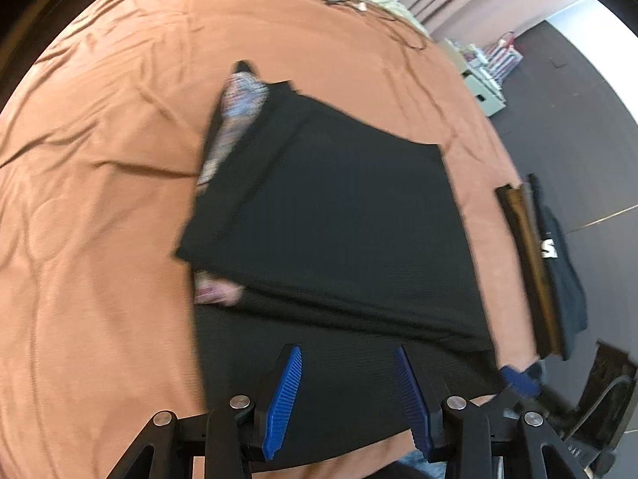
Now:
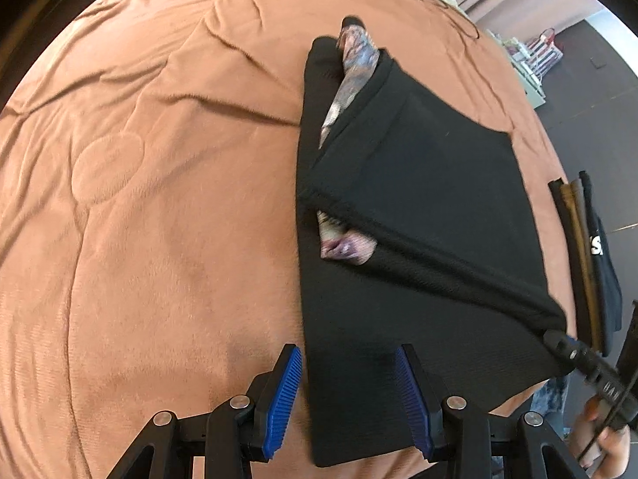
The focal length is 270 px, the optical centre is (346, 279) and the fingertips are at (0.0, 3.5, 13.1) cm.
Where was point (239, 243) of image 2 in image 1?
[148, 290]
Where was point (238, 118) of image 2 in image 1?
[147, 176]
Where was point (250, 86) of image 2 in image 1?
[160, 142]
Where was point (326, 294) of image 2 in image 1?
[214, 331]
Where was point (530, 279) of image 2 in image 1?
[442, 303]
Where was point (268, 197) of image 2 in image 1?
[170, 247]
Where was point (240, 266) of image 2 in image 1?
[149, 309]
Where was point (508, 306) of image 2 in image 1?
[413, 333]
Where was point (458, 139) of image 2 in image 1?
[371, 161]
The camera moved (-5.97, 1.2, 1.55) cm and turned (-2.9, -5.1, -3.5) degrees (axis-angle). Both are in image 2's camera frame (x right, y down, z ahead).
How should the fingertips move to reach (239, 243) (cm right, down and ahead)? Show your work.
In image 1: (148, 290)
Lens distortion: too large to triangulate
Depth ~ 13.9 cm
Right of the camera ~ -5.9 cm
Down from the camera ~ -2.0 cm
From the fingertips = (right, down, depth) - fingertips = (-5.9, -2.0, 13.9) - (0.0, 3.5, 13.1) = (-5.9, -5.5, 0.8) cm
Would closing now pinch that exact spot? no
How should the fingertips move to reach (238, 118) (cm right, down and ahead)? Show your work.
In image 1: (147, 176)
Lens distortion: too large to triangulate
Depth ~ 14.7 cm
Right of the camera ~ -7.3 cm
Down from the camera ~ -10.8 cm
From the fingertips = (right, down, depth) - fingertips = (-7.3, -10.8, 14.7) - (0.0, 3.5, 13.1) = (-7.3, -14.3, 1.6) cm
Would closing now pinch that exact spot? no
